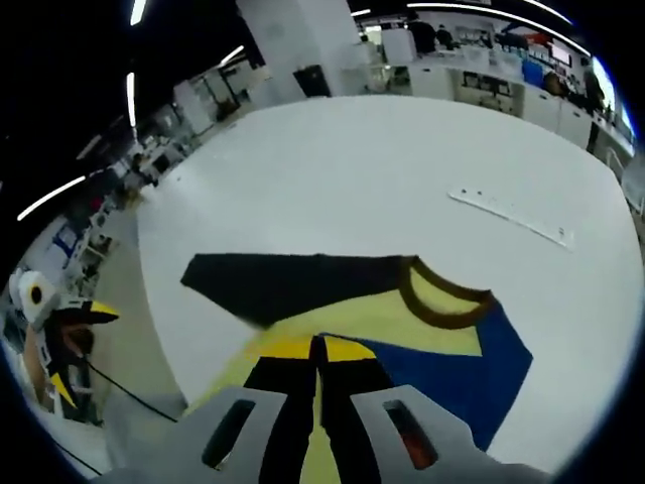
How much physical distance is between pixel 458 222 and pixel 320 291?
0.245 m

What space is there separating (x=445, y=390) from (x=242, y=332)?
0.294m

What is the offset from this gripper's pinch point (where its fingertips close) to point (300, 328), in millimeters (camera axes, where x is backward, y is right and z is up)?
(-146, -35, -61)

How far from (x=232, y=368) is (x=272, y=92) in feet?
11.306

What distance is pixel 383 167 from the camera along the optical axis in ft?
1.429

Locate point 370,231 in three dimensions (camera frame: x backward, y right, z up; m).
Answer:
(-0.342, 0.084, 0.018)

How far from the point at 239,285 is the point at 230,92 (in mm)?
5816

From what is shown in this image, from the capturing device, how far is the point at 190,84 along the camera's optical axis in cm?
352.9

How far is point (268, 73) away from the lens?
2369 millimetres

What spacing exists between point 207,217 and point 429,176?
0.579 metres

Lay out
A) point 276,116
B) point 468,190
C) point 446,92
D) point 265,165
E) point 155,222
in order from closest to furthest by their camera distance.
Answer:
point 468,190
point 265,165
point 155,222
point 276,116
point 446,92

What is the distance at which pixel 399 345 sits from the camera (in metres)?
0.218

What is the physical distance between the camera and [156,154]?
3.615 metres

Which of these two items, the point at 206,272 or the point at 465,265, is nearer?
the point at 465,265

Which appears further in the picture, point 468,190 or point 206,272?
point 206,272

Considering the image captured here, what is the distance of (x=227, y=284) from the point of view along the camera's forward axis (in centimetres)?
36.7

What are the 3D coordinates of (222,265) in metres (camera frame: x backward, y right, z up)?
(-0.405, -0.197, -0.047)

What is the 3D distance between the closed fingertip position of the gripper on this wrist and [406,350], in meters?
0.142

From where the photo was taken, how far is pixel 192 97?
3778 millimetres

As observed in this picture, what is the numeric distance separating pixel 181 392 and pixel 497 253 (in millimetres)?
564

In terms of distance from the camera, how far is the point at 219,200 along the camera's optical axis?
596 millimetres

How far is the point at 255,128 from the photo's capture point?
99.7 centimetres

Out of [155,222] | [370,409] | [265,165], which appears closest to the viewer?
[370,409]

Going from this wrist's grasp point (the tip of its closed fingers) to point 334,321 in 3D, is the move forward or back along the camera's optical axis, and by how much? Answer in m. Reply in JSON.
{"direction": "forward", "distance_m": 0.139}

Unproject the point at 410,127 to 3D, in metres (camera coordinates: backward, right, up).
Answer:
(-0.521, 0.270, 0.337)

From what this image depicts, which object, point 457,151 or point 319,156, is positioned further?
point 319,156

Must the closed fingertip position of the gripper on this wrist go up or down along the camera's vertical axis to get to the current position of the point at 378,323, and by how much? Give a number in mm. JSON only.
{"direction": "down", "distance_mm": 45}
